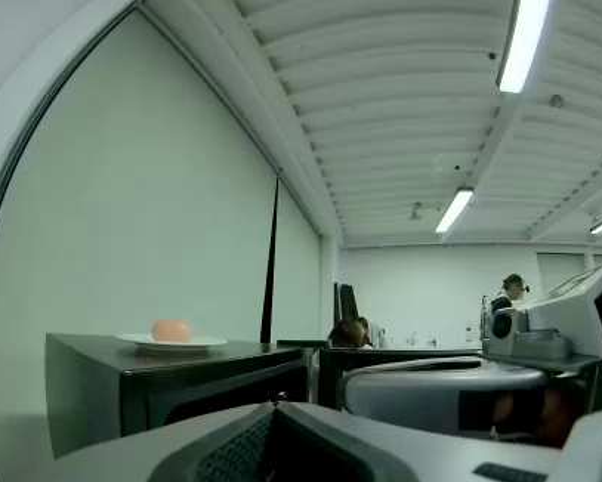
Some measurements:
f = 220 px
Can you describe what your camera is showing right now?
It shows a white-walled room with bright ceiling lights, a pale plate holding a rounded orange-pink item on top of a dark box-shaped appliance, a silver toaster-like appliance, and a person wearing a dark cap in the background.
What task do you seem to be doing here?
Possibly a kitchen-type task with appliances
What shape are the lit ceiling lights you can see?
They are long, narrow rectangles.
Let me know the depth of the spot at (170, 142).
Close to 3.1 ft.
